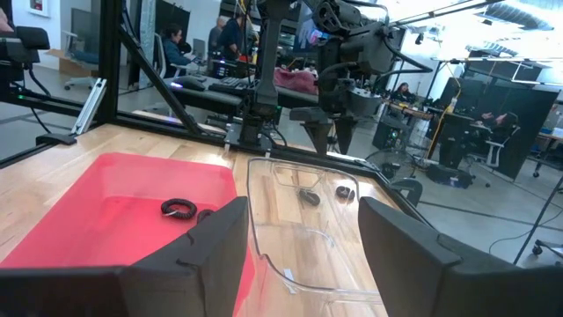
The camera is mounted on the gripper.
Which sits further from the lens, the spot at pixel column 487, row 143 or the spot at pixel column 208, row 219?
spot at pixel column 487, row 143
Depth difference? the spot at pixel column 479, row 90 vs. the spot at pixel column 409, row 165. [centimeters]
103
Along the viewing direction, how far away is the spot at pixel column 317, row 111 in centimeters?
48
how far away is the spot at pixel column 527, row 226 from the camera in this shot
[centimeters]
326
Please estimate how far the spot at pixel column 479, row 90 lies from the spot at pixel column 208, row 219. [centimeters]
559
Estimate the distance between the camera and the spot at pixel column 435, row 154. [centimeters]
436
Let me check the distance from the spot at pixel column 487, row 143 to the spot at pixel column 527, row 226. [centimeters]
148
